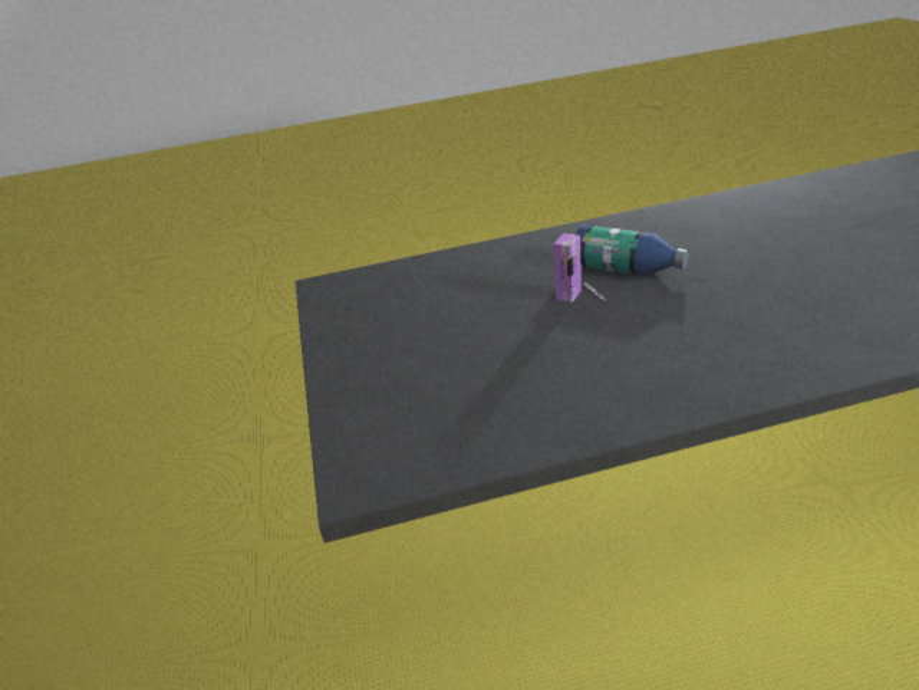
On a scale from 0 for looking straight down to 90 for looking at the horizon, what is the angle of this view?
57 deg.
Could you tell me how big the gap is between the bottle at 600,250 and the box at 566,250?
55mm.
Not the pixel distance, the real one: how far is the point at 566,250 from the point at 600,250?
105mm.
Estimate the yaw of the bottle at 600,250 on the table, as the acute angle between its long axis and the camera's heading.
55 deg.
